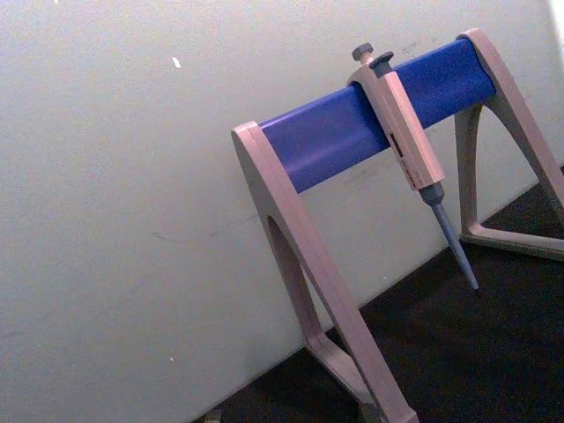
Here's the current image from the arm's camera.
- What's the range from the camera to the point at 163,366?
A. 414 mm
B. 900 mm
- A. 414 mm
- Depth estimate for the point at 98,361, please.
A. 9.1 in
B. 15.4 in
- B. 15.4 in
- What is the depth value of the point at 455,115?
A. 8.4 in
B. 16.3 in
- B. 16.3 in
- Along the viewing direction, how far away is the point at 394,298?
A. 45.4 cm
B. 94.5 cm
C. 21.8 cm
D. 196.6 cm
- A. 45.4 cm
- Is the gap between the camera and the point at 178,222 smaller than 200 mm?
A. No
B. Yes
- A. No
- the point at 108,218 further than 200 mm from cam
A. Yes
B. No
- A. Yes
